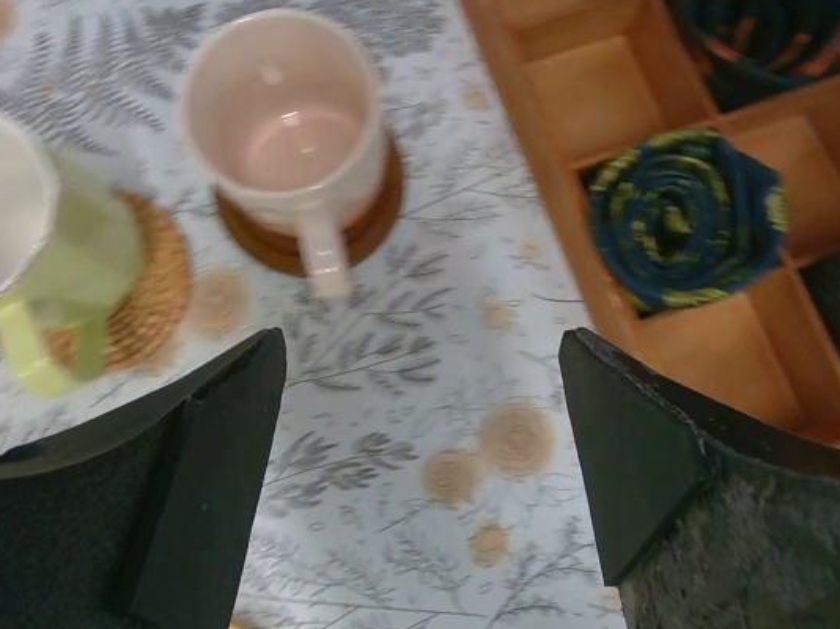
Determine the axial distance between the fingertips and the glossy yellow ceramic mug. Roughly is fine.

~3in

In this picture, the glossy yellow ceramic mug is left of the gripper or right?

Left

